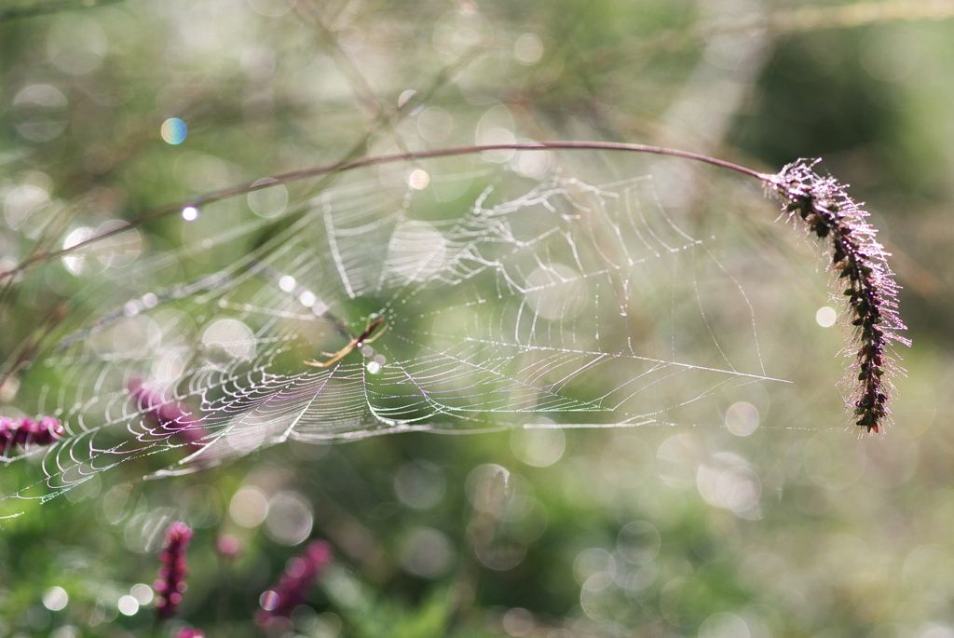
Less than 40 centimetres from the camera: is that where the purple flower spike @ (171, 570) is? yes
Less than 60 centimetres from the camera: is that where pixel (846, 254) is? yes
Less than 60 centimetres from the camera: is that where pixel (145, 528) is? yes
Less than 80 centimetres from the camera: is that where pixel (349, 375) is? yes
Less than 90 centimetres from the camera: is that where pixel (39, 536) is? yes
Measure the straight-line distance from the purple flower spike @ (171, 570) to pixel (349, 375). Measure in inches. 5.8
